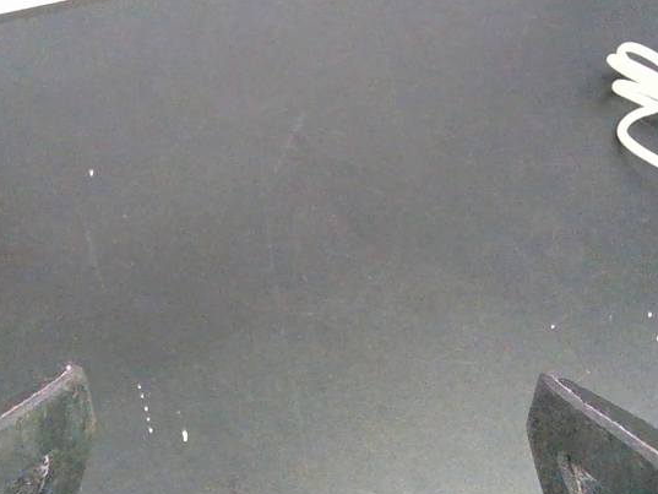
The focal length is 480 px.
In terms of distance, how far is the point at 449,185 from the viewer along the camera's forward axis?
1.282ft

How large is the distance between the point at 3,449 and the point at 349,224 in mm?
305

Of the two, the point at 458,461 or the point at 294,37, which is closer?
the point at 458,461

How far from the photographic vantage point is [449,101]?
433 mm

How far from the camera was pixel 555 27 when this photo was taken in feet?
1.636

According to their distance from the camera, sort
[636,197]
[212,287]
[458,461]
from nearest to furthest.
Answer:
[458,461] → [212,287] → [636,197]

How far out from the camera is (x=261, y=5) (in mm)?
459

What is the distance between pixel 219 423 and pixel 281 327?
2.76 inches

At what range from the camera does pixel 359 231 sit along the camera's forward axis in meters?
0.361

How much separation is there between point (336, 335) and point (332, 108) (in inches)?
7.80

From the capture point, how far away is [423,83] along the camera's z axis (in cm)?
43.8

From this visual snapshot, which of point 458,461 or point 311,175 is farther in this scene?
point 311,175

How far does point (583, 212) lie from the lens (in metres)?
0.396

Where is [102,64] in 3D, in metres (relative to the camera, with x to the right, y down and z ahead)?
(-0.196, -0.158, 0.402)

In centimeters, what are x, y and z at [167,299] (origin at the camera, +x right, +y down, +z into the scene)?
(-10.8, 3.5, 31.8)

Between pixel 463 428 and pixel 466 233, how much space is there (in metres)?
0.142

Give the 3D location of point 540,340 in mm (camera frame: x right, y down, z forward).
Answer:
(147, 65, 341)

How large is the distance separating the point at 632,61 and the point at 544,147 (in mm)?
150

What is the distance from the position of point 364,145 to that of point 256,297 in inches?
6.25

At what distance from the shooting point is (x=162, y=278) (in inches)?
12.77

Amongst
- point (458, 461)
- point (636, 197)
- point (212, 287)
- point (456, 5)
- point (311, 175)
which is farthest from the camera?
point (456, 5)

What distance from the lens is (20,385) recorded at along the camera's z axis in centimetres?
28.2
